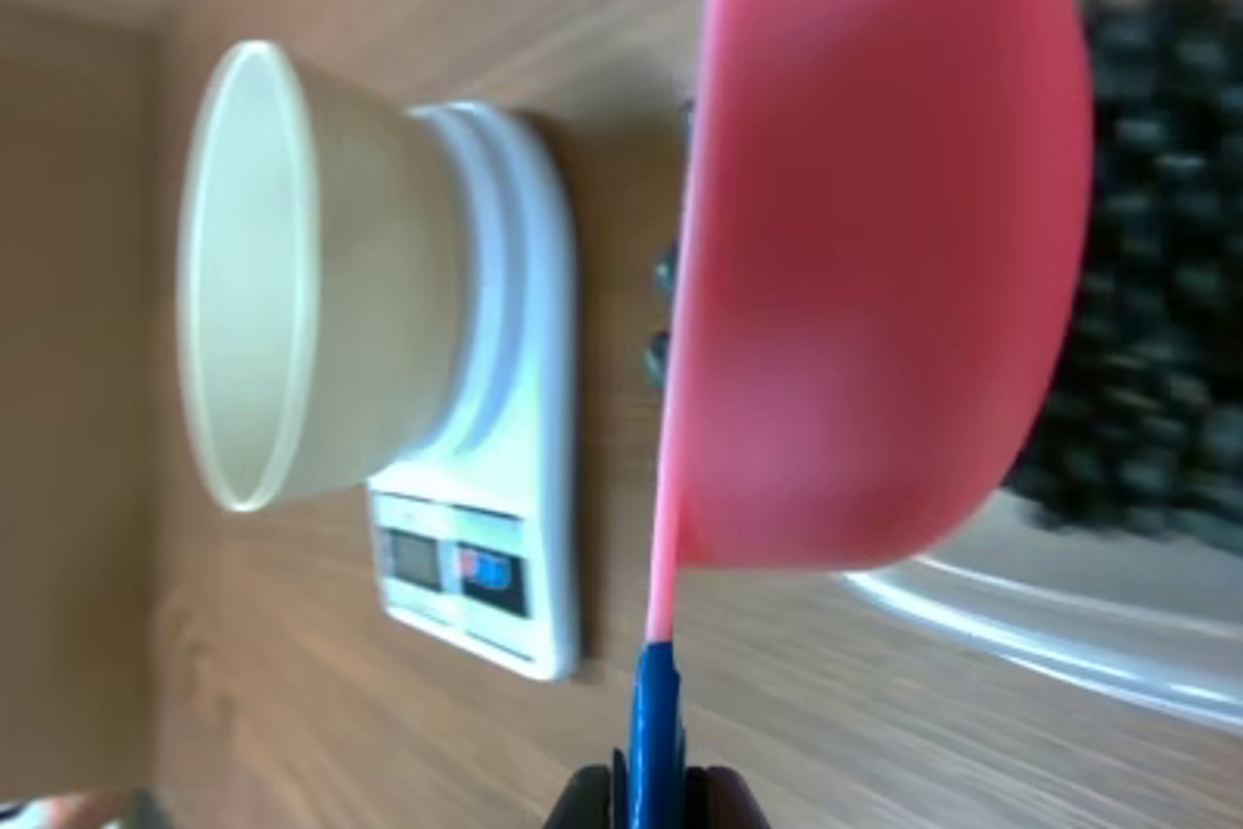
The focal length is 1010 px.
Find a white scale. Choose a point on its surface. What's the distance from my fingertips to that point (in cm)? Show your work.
Where the fingertips would meet: at (660, 818), depth ≈ 9.5 cm
White scale: at (468, 500), depth ≈ 39.8 cm
Ahead = object depth - fingertip depth = 39.8 - 9.5 = 30.3 cm
Right of the fingertips ≈ -7.6 cm
Down from the fingertips ≈ -1.4 cm
Straight-line distance = sqrt(ahead^2 + right^2 + down^2) = sqrt(30.3^2 + (-7.6)^2 + (-1.4)^2) = 31.3 cm
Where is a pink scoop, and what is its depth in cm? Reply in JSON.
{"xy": [892, 123], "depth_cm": 9.1}
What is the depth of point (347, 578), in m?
0.575
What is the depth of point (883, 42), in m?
0.090
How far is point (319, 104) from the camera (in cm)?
31.5
